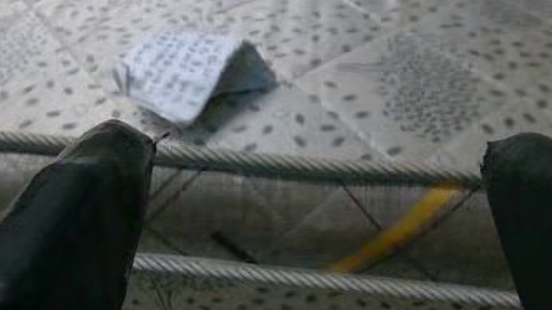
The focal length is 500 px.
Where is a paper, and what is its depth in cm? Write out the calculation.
Position in the image: (180, 68)
Edge pixels: (131, 97), (248, 42)
Size in pixels = √((248 − 131)² + (97 − 42)²) = 129 px
Actual size ≈ 7.5 cm
Depth = focal length × actual size ÷ size in pixels = 500 × 7.5 ÷ 129 = 29.1 cm
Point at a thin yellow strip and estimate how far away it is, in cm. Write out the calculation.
Position in the image: (432, 202)
Edge pixels: (343, 272), (453, 189)
Size in pixels = √((453 − 343)² + (272 − 189)²) = 138 px
Actual size ≈ 7.7 cm
Depth = focal length × actual size ÷ size in pixels = 500 × 7.7 ÷ 138 = 27.9 cm
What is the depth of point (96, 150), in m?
0.080
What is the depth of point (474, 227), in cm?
26.5
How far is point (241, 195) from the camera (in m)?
0.275
